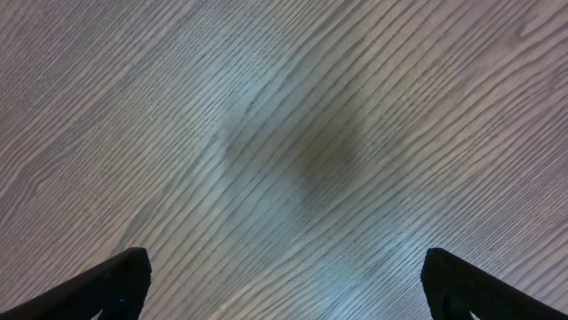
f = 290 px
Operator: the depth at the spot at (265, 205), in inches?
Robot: About 10.4 in.
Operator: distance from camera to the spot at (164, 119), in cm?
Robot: The camera is 25.5 cm from the spot at (164, 119).
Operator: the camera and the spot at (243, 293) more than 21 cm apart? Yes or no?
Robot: yes
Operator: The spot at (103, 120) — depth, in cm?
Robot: 25.6 cm.
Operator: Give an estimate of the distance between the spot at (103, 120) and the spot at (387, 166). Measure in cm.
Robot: I get 25.8 cm.
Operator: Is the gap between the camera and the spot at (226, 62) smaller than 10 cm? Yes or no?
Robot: no
